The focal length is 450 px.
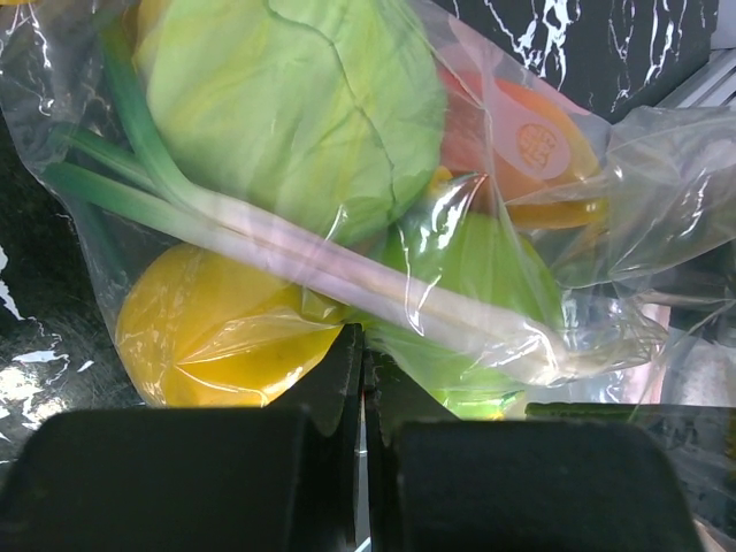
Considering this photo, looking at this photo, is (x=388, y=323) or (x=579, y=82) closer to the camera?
(x=388, y=323)

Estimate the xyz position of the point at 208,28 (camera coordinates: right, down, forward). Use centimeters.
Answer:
(-4.3, -6.7, 11.8)

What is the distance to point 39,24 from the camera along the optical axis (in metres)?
0.142

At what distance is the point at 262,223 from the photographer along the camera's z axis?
0.110m

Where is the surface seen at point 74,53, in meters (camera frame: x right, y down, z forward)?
(-0.098, -0.075, 0.147)

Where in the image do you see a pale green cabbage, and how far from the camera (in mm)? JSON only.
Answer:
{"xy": [288, 104], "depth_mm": 119}

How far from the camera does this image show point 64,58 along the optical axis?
0.147 metres

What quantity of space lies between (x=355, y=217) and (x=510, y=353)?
0.057 meters

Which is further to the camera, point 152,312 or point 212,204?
point 152,312

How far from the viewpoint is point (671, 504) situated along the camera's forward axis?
0.030 metres

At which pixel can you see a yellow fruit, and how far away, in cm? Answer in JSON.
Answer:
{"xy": [219, 334], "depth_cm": 12.8}

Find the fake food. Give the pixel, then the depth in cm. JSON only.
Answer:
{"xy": [460, 265], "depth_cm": 12.8}

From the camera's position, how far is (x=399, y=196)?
5.02 inches

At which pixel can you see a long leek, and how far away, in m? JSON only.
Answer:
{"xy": [288, 247], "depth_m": 0.110}

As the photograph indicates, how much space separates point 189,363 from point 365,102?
0.091m

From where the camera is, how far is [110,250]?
0.544 feet

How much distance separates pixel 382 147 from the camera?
0.126 meters

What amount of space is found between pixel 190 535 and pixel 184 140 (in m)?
0.109

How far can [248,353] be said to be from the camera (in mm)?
132

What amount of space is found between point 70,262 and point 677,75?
1.631 ft

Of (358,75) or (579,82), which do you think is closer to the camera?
(358,75)
